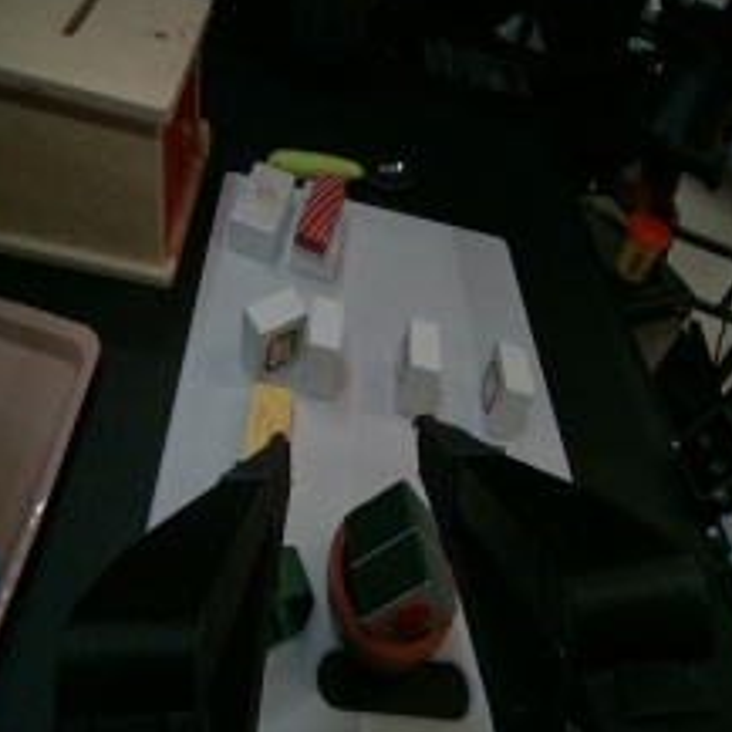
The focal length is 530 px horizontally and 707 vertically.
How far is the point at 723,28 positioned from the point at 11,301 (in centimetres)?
83.8

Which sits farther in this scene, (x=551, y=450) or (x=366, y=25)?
(x=366, y=25)

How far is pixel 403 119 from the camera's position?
0.610 m

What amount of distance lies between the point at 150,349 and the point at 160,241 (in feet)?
0.200

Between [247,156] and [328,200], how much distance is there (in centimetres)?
11.7

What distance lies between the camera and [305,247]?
405 mm

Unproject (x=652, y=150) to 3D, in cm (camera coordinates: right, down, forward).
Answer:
(41.2, -23.3, 77.0)

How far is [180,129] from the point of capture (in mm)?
379

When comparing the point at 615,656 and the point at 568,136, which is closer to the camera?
the point at 615,656

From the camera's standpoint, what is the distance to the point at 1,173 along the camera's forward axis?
0.334 metres

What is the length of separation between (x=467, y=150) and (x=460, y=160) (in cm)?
2.5

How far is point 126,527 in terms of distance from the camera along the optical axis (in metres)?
0.281

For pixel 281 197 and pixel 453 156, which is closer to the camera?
pixel 281 197

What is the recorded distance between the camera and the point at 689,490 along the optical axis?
0.401 metres

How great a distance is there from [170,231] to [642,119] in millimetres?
682

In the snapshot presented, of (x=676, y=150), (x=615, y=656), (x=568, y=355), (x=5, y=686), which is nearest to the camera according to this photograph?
(x=615, y=656)

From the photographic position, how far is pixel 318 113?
571 millimetres

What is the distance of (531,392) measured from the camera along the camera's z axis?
14.01 inches

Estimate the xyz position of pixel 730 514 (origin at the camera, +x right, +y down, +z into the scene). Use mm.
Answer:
(258, 79, 381)

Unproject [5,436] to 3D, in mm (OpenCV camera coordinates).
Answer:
(-203, 30, 287)

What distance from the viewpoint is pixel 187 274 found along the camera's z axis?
0.395m

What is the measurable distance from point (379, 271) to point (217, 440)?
189 millimetres

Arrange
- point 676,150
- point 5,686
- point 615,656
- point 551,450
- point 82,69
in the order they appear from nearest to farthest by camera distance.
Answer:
point 615,656
point 5,686
point 82,69
point 551,450
point 676,150
